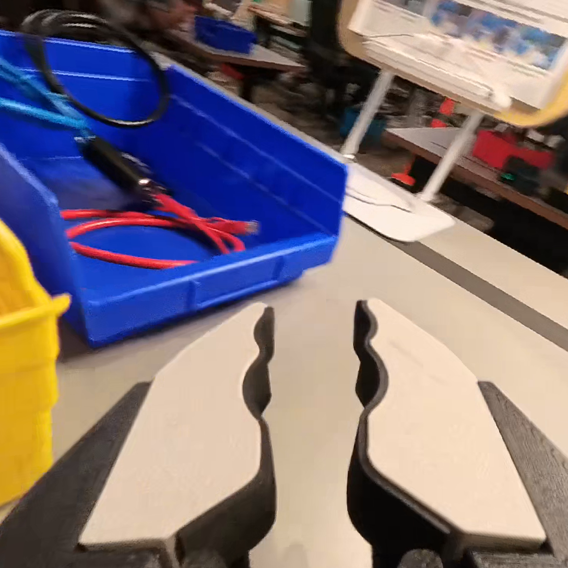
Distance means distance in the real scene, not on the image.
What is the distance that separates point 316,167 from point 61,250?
0.692ft

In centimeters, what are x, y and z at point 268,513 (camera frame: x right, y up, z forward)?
(-0.3, -4.3, 7.3)

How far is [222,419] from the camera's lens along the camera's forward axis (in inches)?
3.25

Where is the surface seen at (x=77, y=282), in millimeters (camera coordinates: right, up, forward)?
(-99, -1, 215)

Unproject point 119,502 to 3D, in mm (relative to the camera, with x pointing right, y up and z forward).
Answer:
(-26, -36, 67)

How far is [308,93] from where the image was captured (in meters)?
5.262

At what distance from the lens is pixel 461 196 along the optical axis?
1.783 metres

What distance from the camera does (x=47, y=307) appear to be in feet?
0.434

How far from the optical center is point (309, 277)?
0.386 meters

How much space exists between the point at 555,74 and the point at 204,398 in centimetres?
52.8

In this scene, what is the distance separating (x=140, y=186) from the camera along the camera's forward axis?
0.362 meters

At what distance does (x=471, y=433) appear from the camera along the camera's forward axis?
7.5 centimetres

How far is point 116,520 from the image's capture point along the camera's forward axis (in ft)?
0.210

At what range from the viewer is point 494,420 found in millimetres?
78

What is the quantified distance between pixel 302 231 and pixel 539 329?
0.263m
